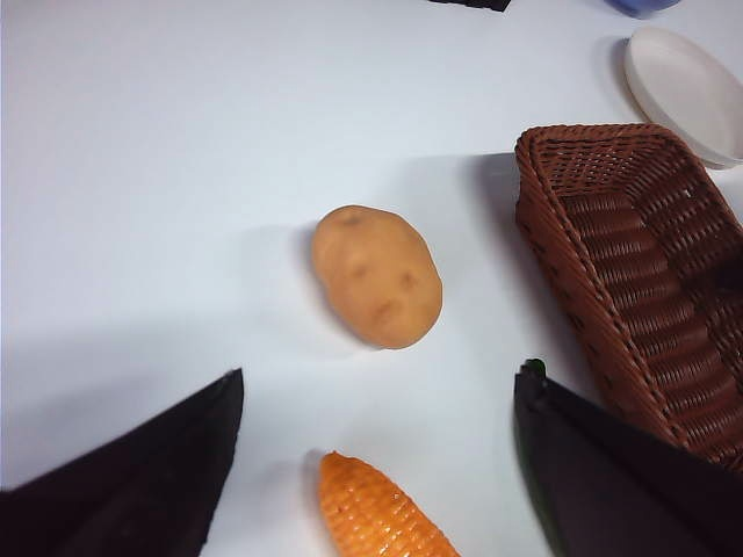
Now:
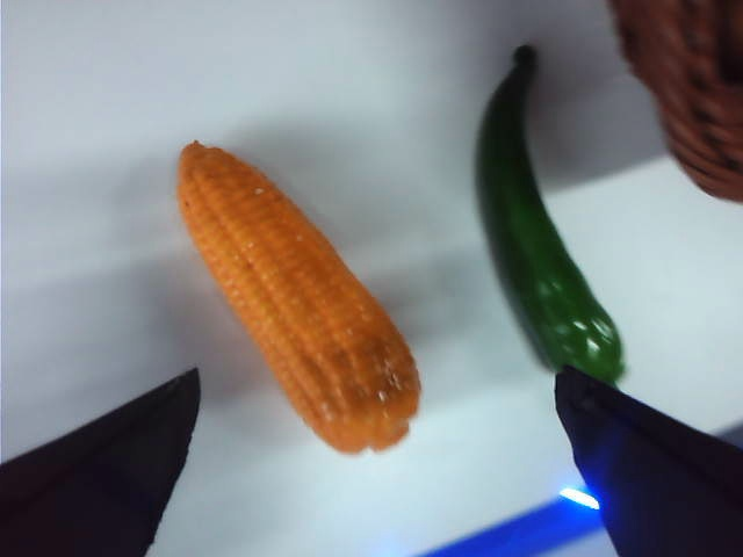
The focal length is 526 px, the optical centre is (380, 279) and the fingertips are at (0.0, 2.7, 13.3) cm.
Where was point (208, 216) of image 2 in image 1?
[363, 521]
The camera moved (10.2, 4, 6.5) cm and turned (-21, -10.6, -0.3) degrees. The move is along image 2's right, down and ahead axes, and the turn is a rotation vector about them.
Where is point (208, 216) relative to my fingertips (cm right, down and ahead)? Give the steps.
Match in image 1: (363, 521)
Lens distortion: small
Without the rotation = (363, 521) rotated by (21, 10.6, 0.3) degrees = (458, 314)
Parallax in x = 458 - 208 = 250 px
Pixels from centre = 458 - 380 = 78 px
Depth = (focal length * move right - pixels from centre * move ahead) / parallax = (526 * 10.2 - 78 * 6.5) / 250 = (5365.2 - 507) / 250 = 4858.2 / 250 = 19.4 cm
Right of the camera = (x - centre x) * depth / focal length = (208 - 380) * 19.4 / 526 = -6.3 cm
Down from the camera = (y - centre y) * depth / focal length = (216 - 279) * 19.4 / 526 = -2.3 cm
Offset = (right, down, depth) - fingertips = (-6.3, -2.3, 19.4) - (0.0, 2.7, 13.3) = (-6.3, -5.0, 6.1) cm
Between the fingers? no
